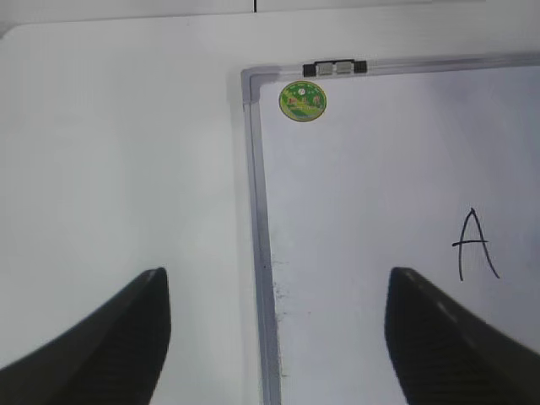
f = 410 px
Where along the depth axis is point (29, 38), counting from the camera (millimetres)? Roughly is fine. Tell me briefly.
Close to 511 millimetres.
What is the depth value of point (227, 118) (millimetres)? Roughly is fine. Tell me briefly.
Around 469 millimetres.
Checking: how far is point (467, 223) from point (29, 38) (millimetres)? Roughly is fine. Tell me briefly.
Around 546 millimetres, point to point.
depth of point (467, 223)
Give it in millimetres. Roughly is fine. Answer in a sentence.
That's 423 millimetres.
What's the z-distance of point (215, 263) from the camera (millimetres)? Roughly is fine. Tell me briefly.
Around 409 millimetres.
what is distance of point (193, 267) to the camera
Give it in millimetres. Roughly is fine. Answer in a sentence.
It's about 408 millimetres away.
